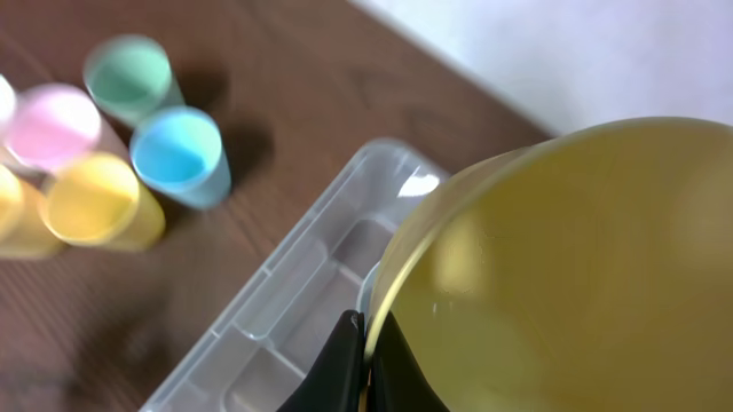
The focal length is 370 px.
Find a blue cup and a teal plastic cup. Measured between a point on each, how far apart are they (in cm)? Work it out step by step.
Blue cup: at (176, 149), depth ≈ 35.9 cm
Teal plastic cup: at (131, 84), depth ≈ 37.6 cm
Difference across the image ≈ 8.9 cm
Depth difference = 37.6 - 35.9 = 1.7 cm
Total distance = √(difference across the image² + depth difference²) = √(8.9² + 1.7²) = 9.1 cm
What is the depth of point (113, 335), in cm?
35.0
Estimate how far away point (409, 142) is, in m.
0.442
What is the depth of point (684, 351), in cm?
12.7
